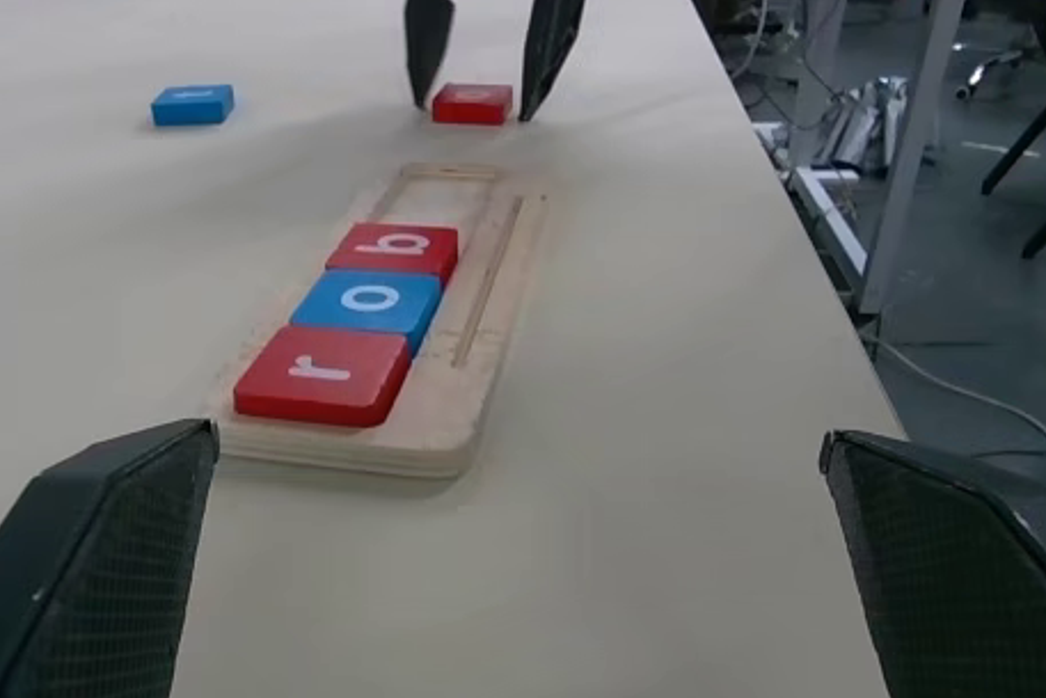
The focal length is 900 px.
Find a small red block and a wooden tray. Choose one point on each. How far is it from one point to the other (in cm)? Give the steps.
Small red block: pixel (317, 374), depth ≈ 18.9 cm
Wooden tray: pixel (424, 440), depth ≈ 17.7 cm
Difference in the image plane ≈ 2.7 cm
Depth difference = 18.9 − 17.7 = 1.2 cm
Total distance = √(difference in the image plane² + depth difference²) = √(2.7² + 1.2²) = 3.0 cm
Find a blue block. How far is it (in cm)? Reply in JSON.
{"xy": [349, 298], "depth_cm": 21.7}
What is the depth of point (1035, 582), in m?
0.066
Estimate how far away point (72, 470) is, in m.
0.077
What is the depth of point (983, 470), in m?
0.078
